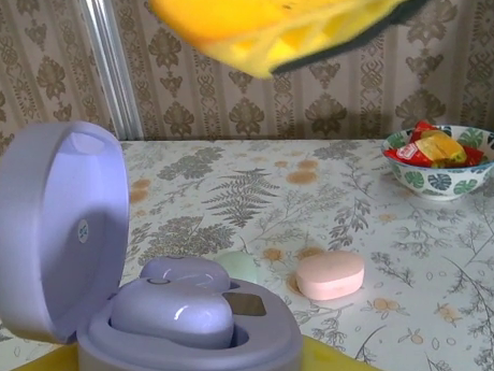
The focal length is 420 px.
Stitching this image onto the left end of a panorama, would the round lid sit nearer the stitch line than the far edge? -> No
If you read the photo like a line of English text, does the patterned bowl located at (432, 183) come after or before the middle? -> After
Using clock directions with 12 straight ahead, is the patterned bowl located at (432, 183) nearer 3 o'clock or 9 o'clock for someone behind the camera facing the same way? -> 3 o'clock
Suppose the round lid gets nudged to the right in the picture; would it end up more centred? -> Yes
